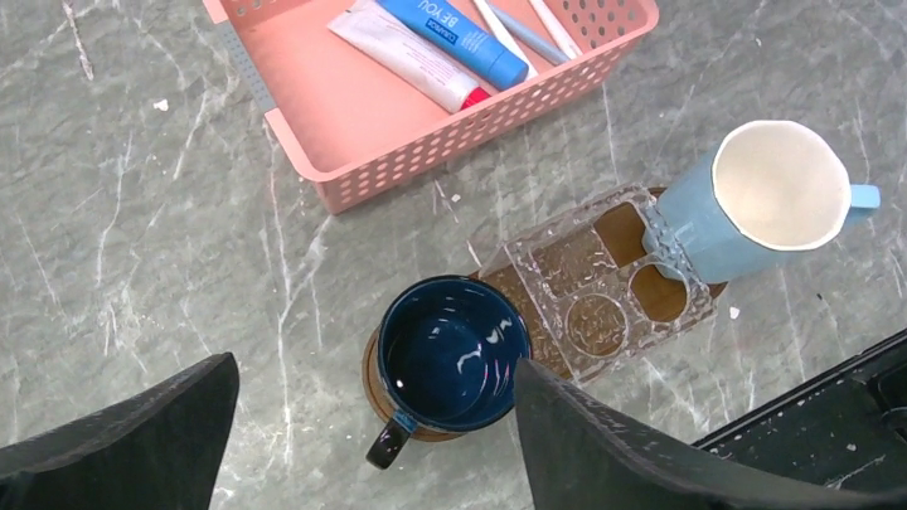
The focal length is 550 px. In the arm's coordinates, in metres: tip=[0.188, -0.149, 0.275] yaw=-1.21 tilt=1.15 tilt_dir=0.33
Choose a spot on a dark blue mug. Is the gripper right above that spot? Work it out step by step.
Dark blue mug: at (455, 340)
Spot straight below the gripper: (363, 421)
Gap right in the picture ≈ 0.063 m
Gap up in the picture ≈ 0.055 m
Picture right, in the arm's axes = (cos(yaw), sin(yaw)) = (cos(-1.21), sin(-1.21)) = (0.353, -0.936)
Picture up, in the arm's axes = (-sin(yaw), cos(yaw)) = (0.936, 0.353)
Move = gap right × picture right + gap up × picture up = 0.063 × (0.353, -0.936) + 0.055 × (0.936, 0.353) = (0.074, -0.040) m
Goal = tip + move = (0.188, -0.149) + (0.074, -0.040) = (0.262, -0.189) m
Distance to move = √(0.074² + (-0.040)²) = 0.084 m
Lined up (within 0.02 m)? 0.084 ≥ 0.02, so no
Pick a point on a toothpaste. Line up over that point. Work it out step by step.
Toothpaste: at (365, 25)
Spot straight below the gripper: (363, 421)
Gap right in the picture ≈ -0.008 m
Gap up in the picture ≈ 0.330 m
Picture right, in the arm's axes = (cos(yaw), sin(yaw)) = (cos(-1.21), sin(-1.21)) = (0.353, -0.936)
Picture up, in the arm's axes = (-sin(yaw), cos(yaw)) = (0.936, 0.353)
Move = gap right × picture right + gap up × picture up = -0.008 × (0.353, -0.936) + 0.330 × (0.936, 0.353) = (0.306, 0.124) m
Goal = tip + move = (0.188, -0.149) + (0.306, 0.124) = (0.494, -0.025) m
Distance to move = √(0.306² + 0.124²) = 0.330 m
Already lined up (within 0.02 m)? 0.330 ≥ 0.02, so no
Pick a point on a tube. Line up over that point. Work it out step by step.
Tube: at (451, 24)
Spot straight below the gripper: (363, 421)
Gap right in the picture ≈ 0.064 m
Gap up in the picture ≈ 0.325 m
Picture right, in the arm's axes = (cos(yaw), sin(yaw)) = (cos(-1.21), sin(-1.21)) = (0.353, -0.936)
Picture up, in the arm's axes = (-sin(yaw), cos(yaw)) = (0.936, 0.353)
Move = gap right × picture right + gap up × picture up = 0.064 × (0.353, -0.936) + 0.325 × (0.936, 0.353) = (0.327, 0.055) m
Goal = tip + move = (0.188, -0.149) + (0.327, 0.055) = (0.515, -0.094) m
Distance to move = √(0.327² + 0.055²) = 0.332 m
Already lined up (within 0.02 m)? 0.332 ≥ 0.02, so no
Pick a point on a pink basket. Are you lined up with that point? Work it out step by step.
Pink basket: at (363, 131)
Spot straight below the gripper: (363, 421)
Gap right in the picture ≈ -0.007 m
Gap up in the picture ≈ 0.238 m
Picture right, in the arm's axes = (cos(yaw), sin(yaw)) = (cos(-1.21), sin(-1.21)) = (0.353, -0.936)
Picture up, in the arm's axes = (-sin(yaw), cos(yaw)) = (0.936, 0.353)
Move = gap right × picture right + gap up × picture up = -0.007 × (0.353, -0.936) + 0.238 × (0.936, 0.353) = (0.220, 0.091) m
Goal = tip + move = (0.188, -0.149) + (0.220, 0.091) = (0.408, -0.058) m
Distance to move = √(0.220² + 0.091²) = 0.238 m
Lined up (within 0.02 m)? 0.238 ≥ 0.02, so no
